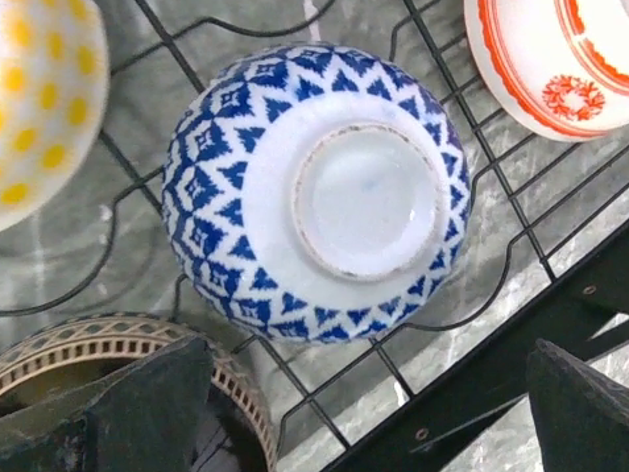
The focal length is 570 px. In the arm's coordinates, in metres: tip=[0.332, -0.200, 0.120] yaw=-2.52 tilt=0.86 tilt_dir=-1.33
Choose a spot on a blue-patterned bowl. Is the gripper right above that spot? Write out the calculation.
Blue-patterned bowl: at (315, 182)
Spot straight below the gripper: (320, 321)
Gap right in the picture ~ -0.005 m
Gap up in the picture ~ 0.044 m
Picture right, in the arm's axes = (cos(yaw), sin(yaw)) = (cos(-2.52), sin(-2.52)) = (-0.813, -0.582)
Picture up, in the arm's axes = (-sin(yaw), cos(yaw)) = (0.582, -0.813)
Move = gap right * picture right + gap up * picture up = -0.005 * (-0.813, -0.582) + 0.044 * (0.582, -0.813) = (0.030, -0.033) m
Goal = tip + move = (0.332, -0.200) + (0.030, -0.033) = (0.362, -0.233) m
Distance to move = sqrt(0.030**2 + (-0.033)**2) = 0.045 m
Lined up (within 0.02 m)? 0.045 >= 0.02, so no
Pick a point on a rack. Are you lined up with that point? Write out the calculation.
Rack: at (599, 231)
Spot straight below the gripper: (320, 321)
Gap right in the picture ~ 0.176 m
Gap up in the picture ~ 0.029 m
Picture right, in the arm's axes = (cos(yaw), sin(yaw)) = (cos(-2.52), sin(-2.52)) = (-0.813, -0.582)
Picture up, in the arm's axes = (-sin(yaw), cos(yaw)) = (0.582, -0.813)
Move = gap right * picture right + gap up * picture up = 0.176 * (-0.813, -0.582) + 0.029 * (0.582, -0.813) = (-0.126, -0.126) m
Goal = tip + move = (0.332, -0.200) + (-0.126, -0.126) = (0.206, -0.326) m
Distance to move = sqrt((-0.126)**2 + (-0.126)**2) = 0.178 m
Lined up (within 0.02 m)? 0.178 >= 0.02, so no
